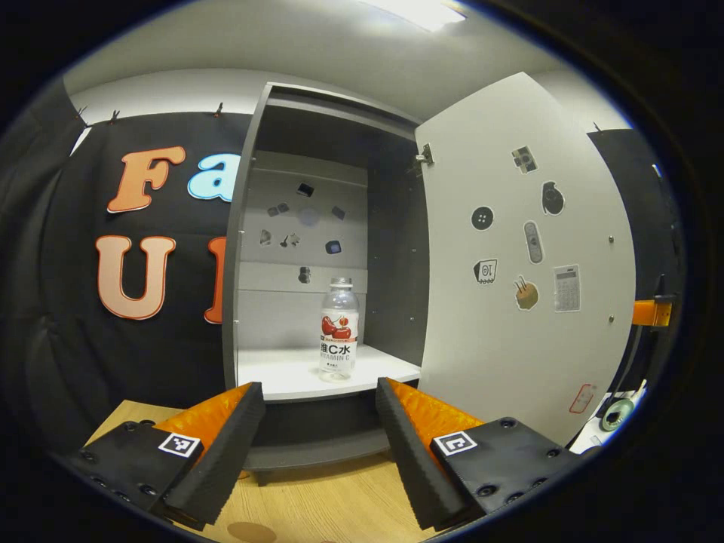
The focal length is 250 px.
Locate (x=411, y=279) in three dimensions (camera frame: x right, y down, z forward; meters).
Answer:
(0.109, 0.019, 0.521)

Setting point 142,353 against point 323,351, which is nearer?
point 323,351

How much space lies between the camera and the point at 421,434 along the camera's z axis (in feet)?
0.271

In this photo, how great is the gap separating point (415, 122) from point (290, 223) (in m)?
0.454

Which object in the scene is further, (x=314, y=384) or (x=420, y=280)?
(x=420, y=280)

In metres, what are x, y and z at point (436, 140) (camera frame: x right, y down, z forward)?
(0.170, -0.307, 0.422)

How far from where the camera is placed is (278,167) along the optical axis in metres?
0.609

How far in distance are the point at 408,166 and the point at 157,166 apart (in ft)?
2.836

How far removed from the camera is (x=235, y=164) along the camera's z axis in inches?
28.50

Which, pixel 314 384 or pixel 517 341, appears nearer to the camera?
pixel 517 341

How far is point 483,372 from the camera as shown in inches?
12.11

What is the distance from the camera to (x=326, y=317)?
0.383 m

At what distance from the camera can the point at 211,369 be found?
612 millimetres

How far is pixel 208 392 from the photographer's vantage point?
0.599 metres

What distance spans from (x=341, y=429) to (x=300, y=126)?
31.44 inches

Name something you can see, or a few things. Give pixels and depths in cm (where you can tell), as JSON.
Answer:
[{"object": "clear bottle", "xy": [338, 328]}, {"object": "white door", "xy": [523, 265], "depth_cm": 27.5}, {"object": "brown round coaster", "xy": [252, 532]}, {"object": "grey cabinet", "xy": [244, 249]}, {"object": "wooden table", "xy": [327, 498]}]

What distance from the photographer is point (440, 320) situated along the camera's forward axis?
1.360 ft

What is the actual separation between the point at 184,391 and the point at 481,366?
864 mm
